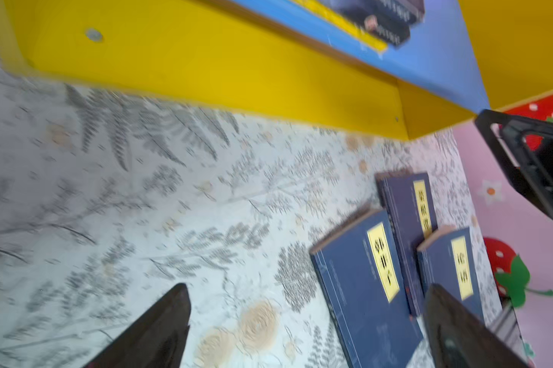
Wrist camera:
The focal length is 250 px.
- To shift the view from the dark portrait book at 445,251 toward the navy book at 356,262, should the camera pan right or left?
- left
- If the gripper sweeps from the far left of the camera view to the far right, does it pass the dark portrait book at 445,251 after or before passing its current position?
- after
